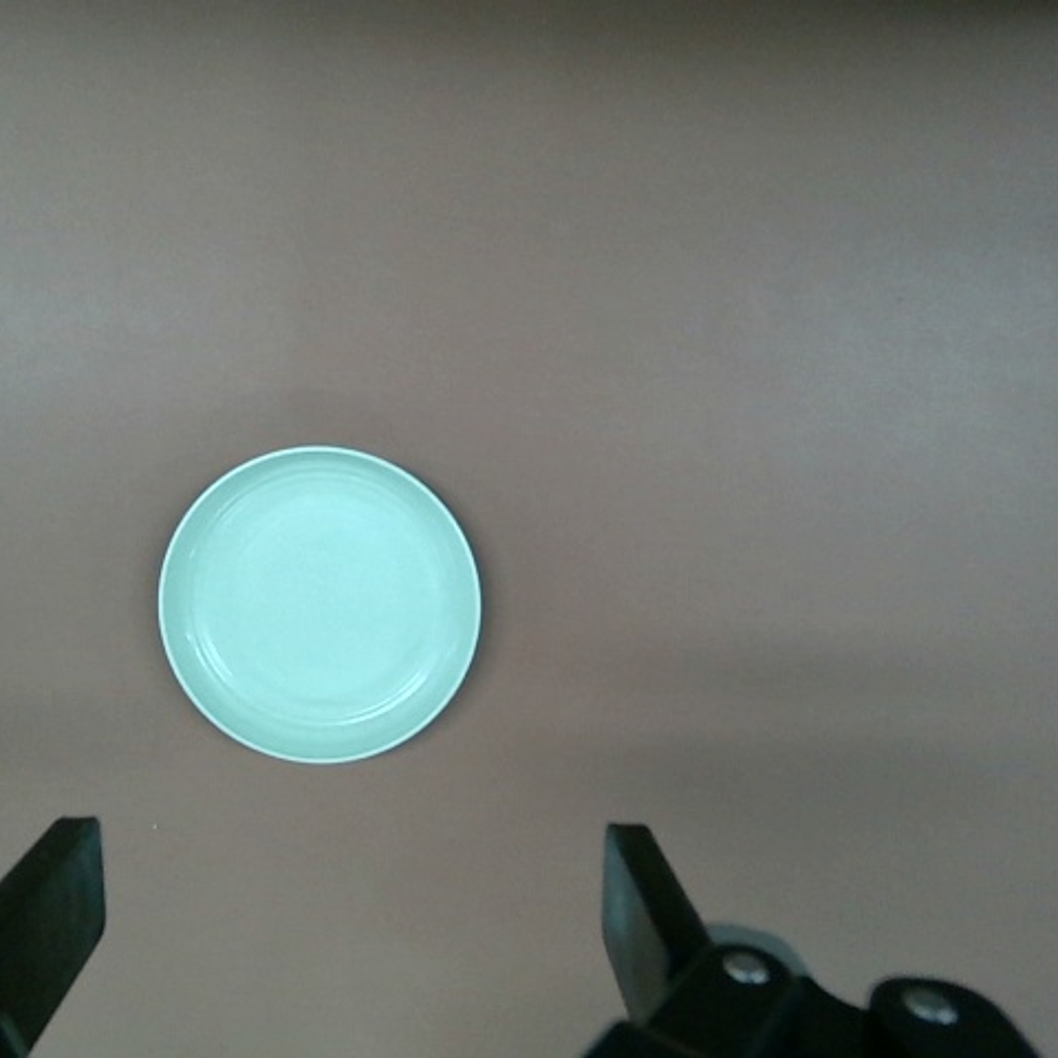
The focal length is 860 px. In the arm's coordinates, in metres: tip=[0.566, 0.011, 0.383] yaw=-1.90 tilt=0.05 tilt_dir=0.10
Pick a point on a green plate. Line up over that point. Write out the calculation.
Green plate: pixel (316, 589)
Going straight down, the gripper lands at: (407, 583)
Offset right in the picture ≈ -0.058 m
Offset up in the picture ≈ -0.003 m
Picture right, in the arm's axes = (cos(yaw), sin(yaw)) = (cos(-1.90), sin(-1.90)) = (-0.323, -0.946)
Picture up, in the arm's axes = (-sin(yaw), cos(yaw)) = (0.946, -0.323)
Move = offset right · picture right + offset up · picture up = -0.058 · (-0.323, -0.946) + (-0.003) · (0.946, -0.323) = (0.016, 0.056) m
Target = tip + move = (0.566, 0.011) + (0.016, 0.056) = (0.582, 0.067) m
Length of the move = √(0.016² + 0.056²) = 0.058 m
Lined up to begin with (within 0.02 m)? 0.058 ≥ 0.02, so no
